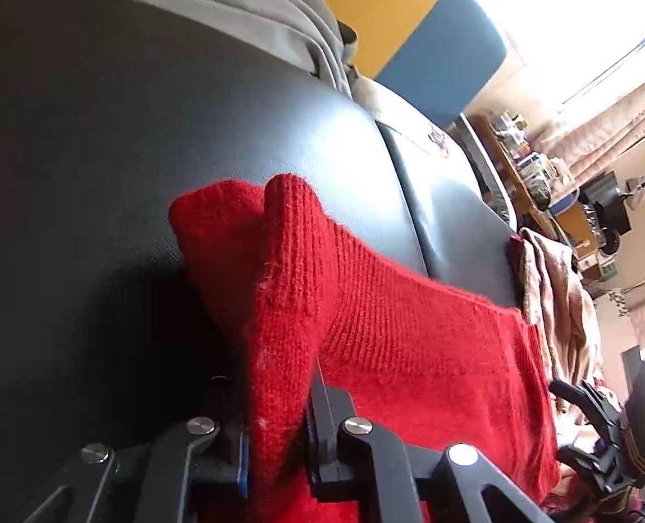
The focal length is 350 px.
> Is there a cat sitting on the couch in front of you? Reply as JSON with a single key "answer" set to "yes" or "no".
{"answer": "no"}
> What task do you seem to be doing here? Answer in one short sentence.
I seem to be picking up or handling a piece of knitted clothing on a couch.
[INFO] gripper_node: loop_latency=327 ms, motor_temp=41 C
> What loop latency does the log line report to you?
327 ms
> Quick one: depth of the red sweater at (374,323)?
8.3 inches
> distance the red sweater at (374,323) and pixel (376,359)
0.9 inches
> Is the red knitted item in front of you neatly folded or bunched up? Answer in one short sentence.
It is loosely bunched up rather than neatly folded.
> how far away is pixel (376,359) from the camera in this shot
7.9 inches
